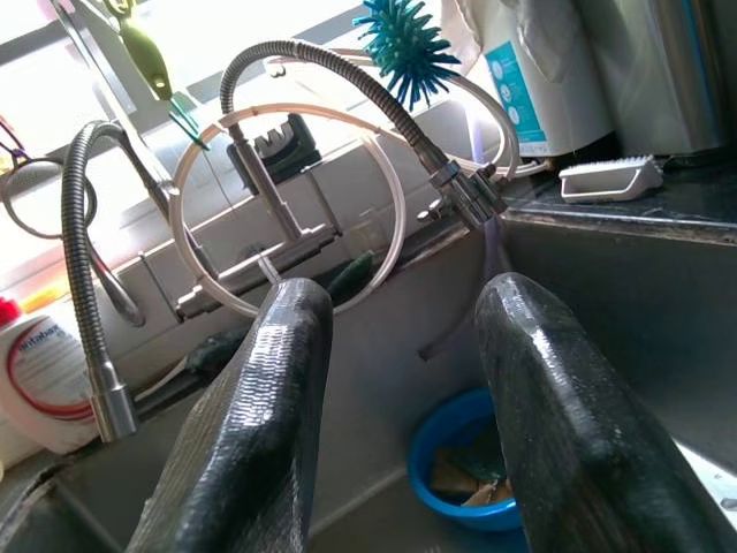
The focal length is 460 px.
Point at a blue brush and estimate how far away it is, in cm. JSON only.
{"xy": [405, 48], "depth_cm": 33.7}
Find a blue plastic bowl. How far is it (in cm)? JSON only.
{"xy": [446, 426], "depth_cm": 51.3}
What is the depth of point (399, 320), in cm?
50.2
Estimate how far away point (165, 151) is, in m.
0.45
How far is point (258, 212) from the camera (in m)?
0.51
